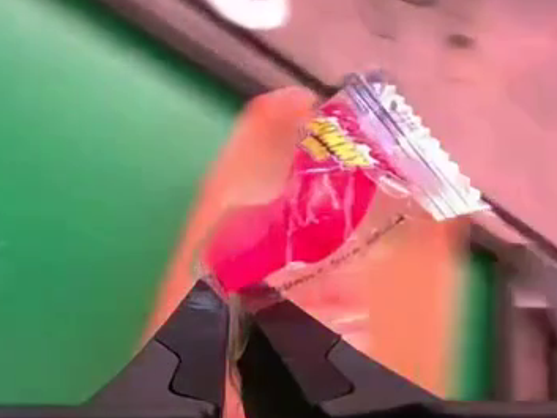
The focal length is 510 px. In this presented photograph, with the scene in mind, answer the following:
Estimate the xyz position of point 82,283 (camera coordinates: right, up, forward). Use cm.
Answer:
(-9.3, -3.5, 23.3)

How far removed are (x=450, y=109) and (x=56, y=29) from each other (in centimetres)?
198.2

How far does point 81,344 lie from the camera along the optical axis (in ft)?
0.728

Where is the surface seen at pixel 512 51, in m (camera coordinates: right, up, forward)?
(1.048, 0.720, 2.561)

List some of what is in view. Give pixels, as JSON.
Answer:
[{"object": "red candy", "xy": [311, 209]}]

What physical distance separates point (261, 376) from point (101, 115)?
0.752ft

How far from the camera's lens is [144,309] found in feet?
0.802

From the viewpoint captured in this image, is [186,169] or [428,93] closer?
[186,169]

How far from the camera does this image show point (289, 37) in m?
1.774

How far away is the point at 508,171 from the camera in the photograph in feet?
6.963

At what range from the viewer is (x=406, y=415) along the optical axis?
46 millimetres

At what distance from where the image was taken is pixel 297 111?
0.866 feet

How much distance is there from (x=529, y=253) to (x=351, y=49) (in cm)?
163.2

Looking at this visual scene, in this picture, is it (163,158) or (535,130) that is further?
(535,130)

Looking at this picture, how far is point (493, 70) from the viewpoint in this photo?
2.391 metres

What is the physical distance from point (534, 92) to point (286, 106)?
2.537 meters

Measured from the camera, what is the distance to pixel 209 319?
0.081 meters

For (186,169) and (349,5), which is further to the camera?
(349,5)
